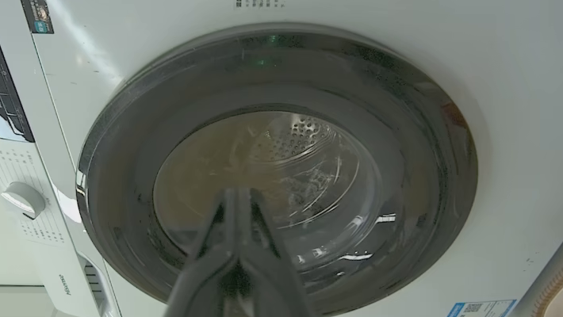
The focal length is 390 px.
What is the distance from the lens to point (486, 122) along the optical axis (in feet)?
1.58

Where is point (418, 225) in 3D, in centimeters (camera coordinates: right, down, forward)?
(17.7, 8.9, 53.5)

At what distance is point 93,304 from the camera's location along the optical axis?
630mm

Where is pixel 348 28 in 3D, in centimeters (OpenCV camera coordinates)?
(6.3, -12.7, 39.9)

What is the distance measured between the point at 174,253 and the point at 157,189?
0.12 m

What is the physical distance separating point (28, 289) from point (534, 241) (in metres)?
1.63

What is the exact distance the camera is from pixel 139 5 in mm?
364

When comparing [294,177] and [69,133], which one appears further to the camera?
[294,177]

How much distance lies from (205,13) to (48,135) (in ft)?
0.80

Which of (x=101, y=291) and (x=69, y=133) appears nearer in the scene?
(x=69, y=133)

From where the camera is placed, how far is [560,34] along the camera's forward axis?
42.8 cm

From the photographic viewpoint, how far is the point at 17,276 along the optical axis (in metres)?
1.41

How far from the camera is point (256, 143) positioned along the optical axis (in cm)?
52.3

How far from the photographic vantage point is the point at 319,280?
2.016ft

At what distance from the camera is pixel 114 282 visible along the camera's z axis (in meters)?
0.60

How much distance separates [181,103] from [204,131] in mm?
91

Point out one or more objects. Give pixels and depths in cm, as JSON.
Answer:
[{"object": "door", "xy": [441, 157], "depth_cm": 45.8}]

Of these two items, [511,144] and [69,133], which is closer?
[69,133]
